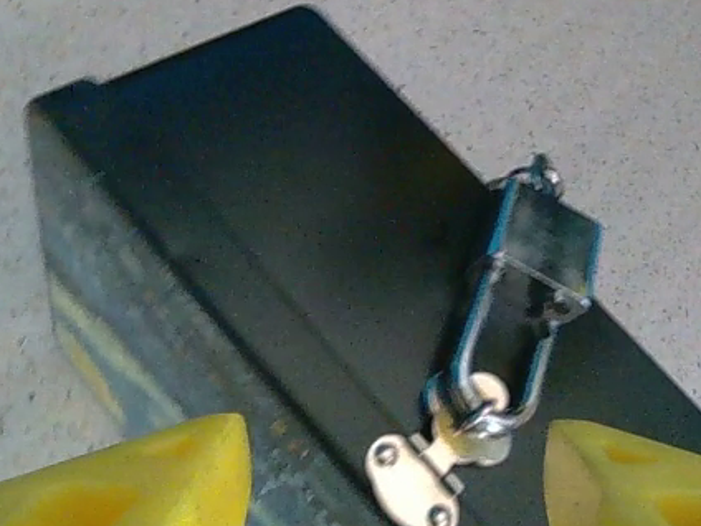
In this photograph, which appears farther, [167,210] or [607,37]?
[607,37]

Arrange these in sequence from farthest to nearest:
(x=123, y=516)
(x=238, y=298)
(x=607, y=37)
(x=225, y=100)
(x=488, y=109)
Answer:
(x=607, y=37) > (x=488, y=109) > (x=225, y=100) > (x=238, y=298) > (x=123, y=516)

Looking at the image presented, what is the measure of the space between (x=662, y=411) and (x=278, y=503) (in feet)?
0.33

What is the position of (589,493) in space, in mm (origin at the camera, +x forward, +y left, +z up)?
(75, -28, -27)

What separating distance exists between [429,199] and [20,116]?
25.9cm

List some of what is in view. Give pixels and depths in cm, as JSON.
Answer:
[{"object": "small hasp", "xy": [420, 482], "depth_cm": 13.3}, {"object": "padlock", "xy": [544, 253], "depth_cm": 15.4}]

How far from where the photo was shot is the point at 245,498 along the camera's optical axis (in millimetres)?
96

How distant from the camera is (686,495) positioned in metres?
0.07

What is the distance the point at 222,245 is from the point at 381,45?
32.8 cm

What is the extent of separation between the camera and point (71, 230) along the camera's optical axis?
0.17 metres

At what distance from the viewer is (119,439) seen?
28.7cm

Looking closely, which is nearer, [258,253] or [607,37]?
[258,253]

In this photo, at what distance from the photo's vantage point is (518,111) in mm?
448

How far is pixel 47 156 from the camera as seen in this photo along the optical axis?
0.16 meters

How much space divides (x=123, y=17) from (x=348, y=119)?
0.884ft

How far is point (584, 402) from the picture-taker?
6.19 inches

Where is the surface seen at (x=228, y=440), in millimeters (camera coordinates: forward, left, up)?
(87, 16, -23)

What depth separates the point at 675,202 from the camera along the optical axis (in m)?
0.46
